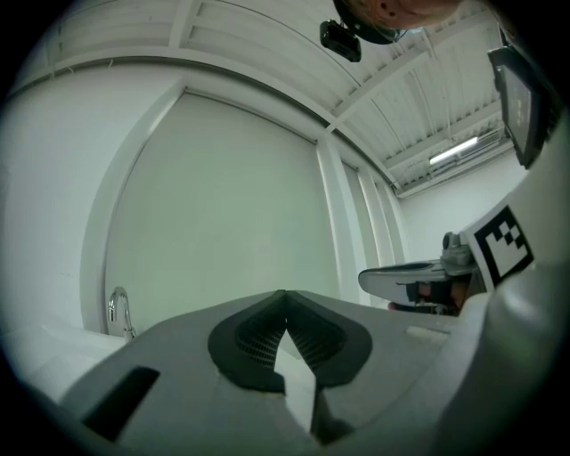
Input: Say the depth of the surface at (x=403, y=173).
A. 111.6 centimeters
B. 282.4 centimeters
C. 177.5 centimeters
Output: B
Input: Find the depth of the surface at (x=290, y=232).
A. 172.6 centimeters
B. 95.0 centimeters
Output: B
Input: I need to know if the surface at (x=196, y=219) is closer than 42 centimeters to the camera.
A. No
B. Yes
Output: A
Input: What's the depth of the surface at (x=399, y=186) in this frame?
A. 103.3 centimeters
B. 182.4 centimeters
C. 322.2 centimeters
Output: C
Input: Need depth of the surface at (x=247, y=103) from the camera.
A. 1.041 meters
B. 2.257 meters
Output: A
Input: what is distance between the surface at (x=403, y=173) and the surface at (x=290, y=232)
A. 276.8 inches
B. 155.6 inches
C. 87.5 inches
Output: B
